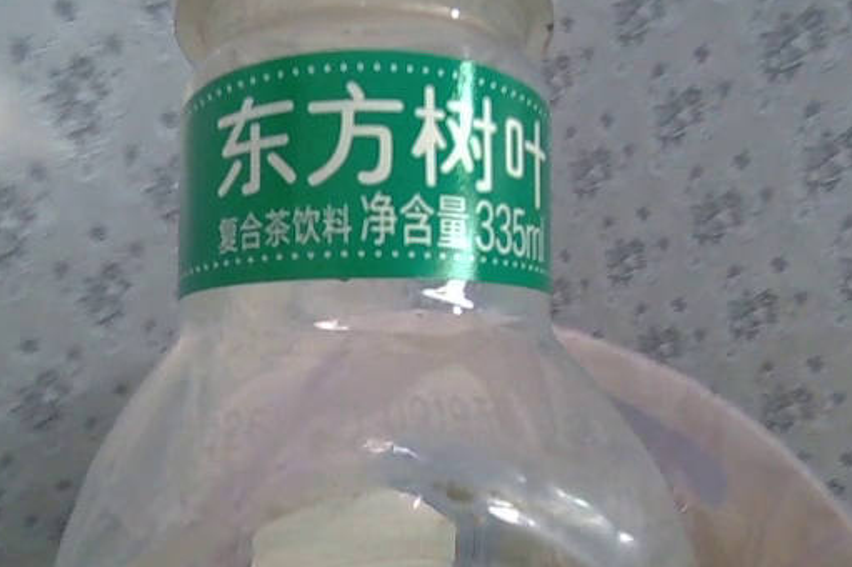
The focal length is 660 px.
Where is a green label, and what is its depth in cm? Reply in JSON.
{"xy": [339, 164], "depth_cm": 7.1}
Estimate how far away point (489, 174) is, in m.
0.075
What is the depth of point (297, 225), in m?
0.072
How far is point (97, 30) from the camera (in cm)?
36.5
